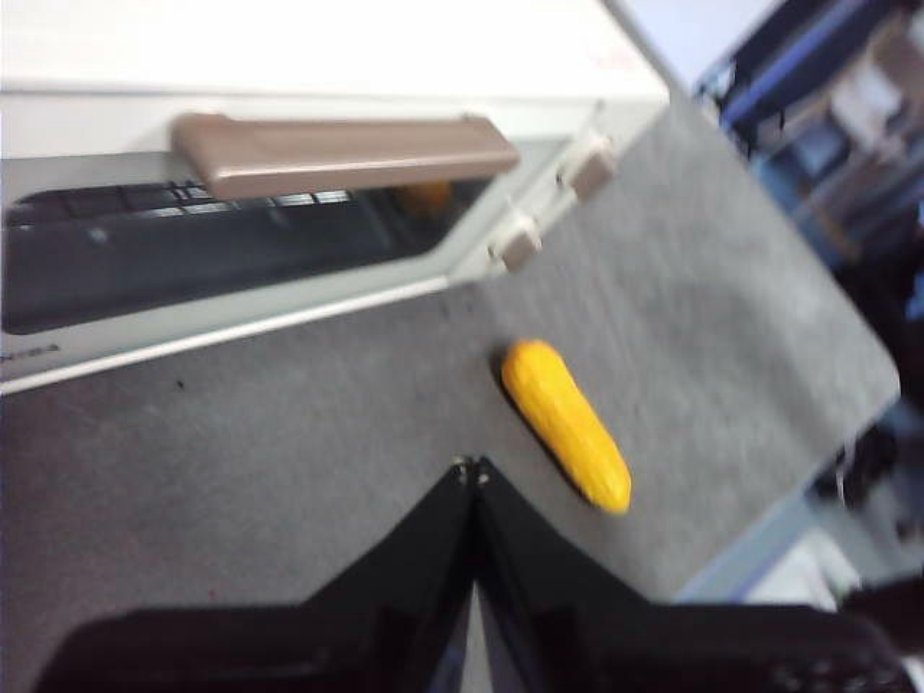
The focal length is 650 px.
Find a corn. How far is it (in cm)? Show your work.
Location: (568, 426)
Opposite edges: (512, 344), (624, 512)
Size in the image = √((624 − 512)² + (512 − 344)²) = 202 px
Real size ≈ 14.0 cm
Distance from the camera = focal length × real size ÷ size in the image = 650 × 14.0 ÷ 202 = 45.0 cm
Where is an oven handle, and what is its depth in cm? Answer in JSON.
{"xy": [347, 150], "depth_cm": 22.1}
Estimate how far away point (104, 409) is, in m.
0.33
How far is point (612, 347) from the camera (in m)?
0.57
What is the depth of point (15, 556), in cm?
28.0
